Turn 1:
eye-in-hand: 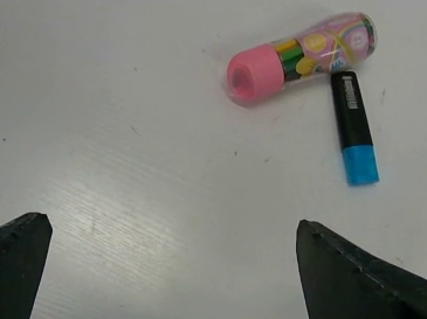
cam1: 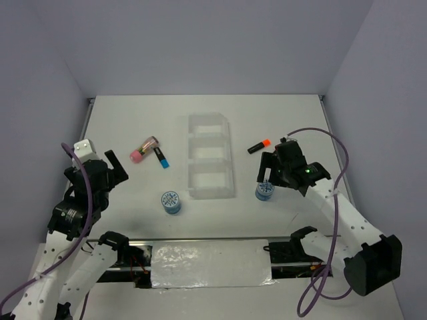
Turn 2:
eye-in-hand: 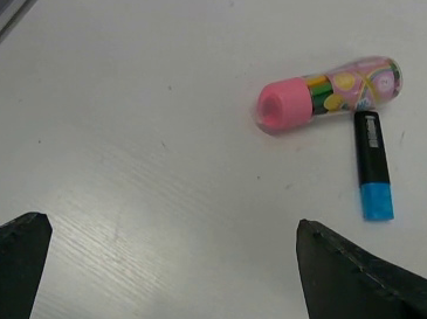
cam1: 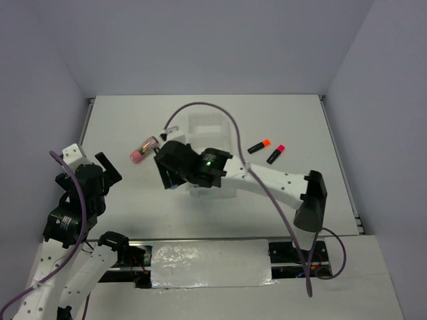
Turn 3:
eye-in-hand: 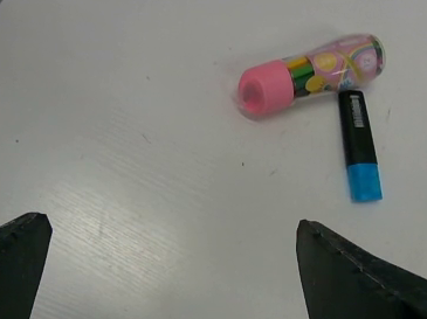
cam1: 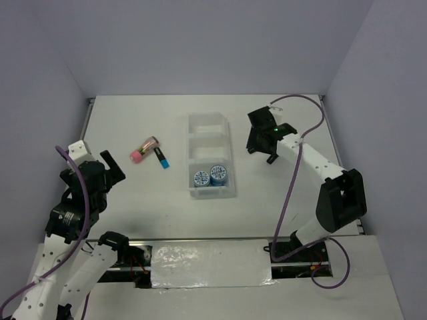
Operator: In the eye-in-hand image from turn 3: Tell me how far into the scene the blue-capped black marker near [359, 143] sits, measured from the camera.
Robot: Approximately 411 mm
